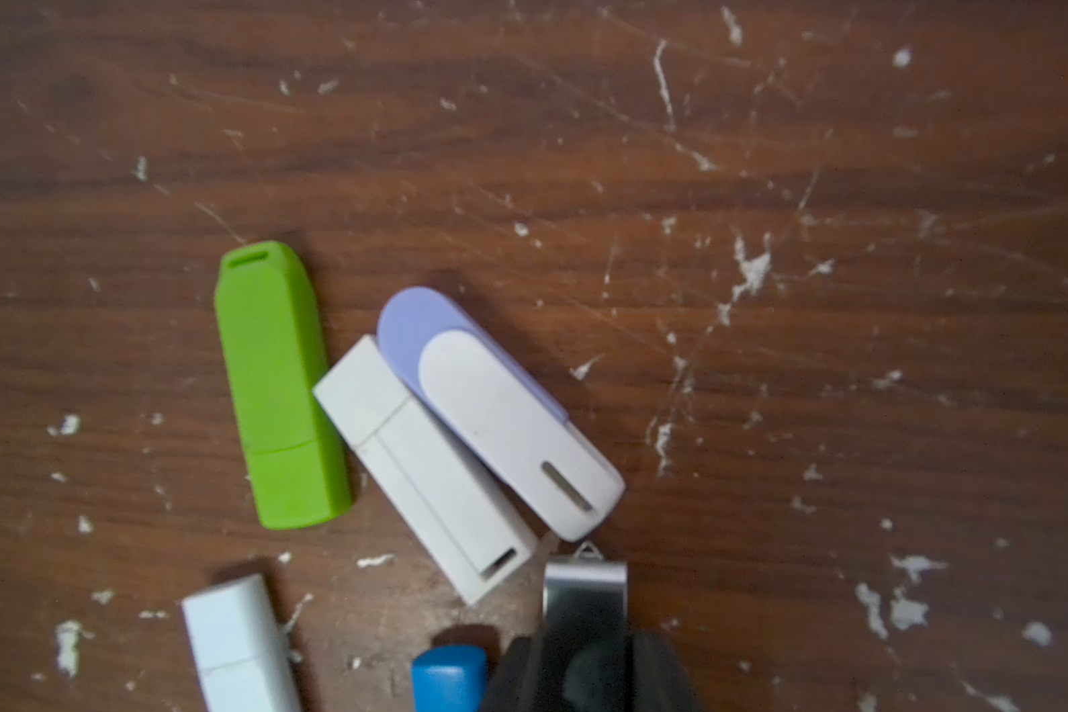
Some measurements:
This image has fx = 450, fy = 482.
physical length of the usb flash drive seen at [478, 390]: 6.3 cm
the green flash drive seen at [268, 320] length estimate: 6.1 cm
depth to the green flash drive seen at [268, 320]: 10.2 cm
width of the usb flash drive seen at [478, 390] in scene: 1.9 cm
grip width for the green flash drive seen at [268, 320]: 2.1 cm
